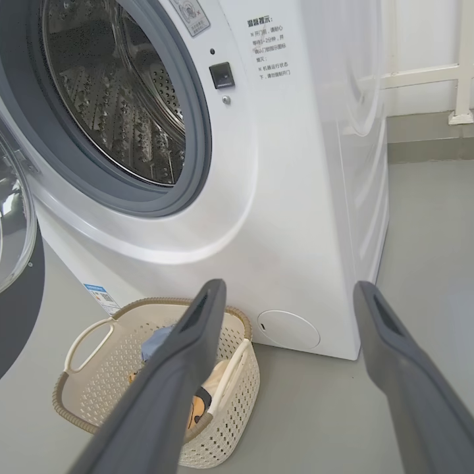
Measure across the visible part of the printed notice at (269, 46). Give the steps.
Actual size ≈ 2.9 cm
Edges: (251, 50), (286, 44)
Apparent size = √((286 - 251)² + (50 - 44)²) = 36 px
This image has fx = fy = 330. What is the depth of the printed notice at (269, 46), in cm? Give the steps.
Depth = focal length · actual size / apparent size = 330 · 2.9 / 36 = 26.6 cm
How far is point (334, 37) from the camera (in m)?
0.303
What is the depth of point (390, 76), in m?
1.000
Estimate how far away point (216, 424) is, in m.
0.390
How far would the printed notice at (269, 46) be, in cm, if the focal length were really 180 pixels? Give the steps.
Depth = focal length · actual size / apparent size = 180 · 2.9 / 36 = 14.5 cm
